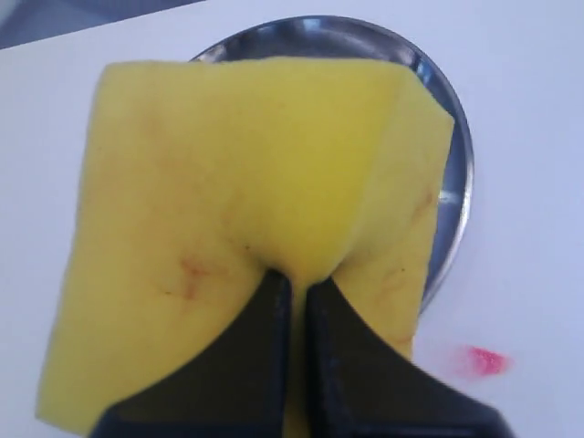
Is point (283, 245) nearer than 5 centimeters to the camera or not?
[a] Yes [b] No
[b] No

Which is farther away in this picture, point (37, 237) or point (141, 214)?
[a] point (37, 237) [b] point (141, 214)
[a] point (37, 237)

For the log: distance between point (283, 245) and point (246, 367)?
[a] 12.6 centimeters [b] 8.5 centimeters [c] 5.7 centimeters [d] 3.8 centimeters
[c] 5.7 centimeters

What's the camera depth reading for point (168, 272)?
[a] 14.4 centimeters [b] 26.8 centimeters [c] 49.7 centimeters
[a] 14.4 centimeters

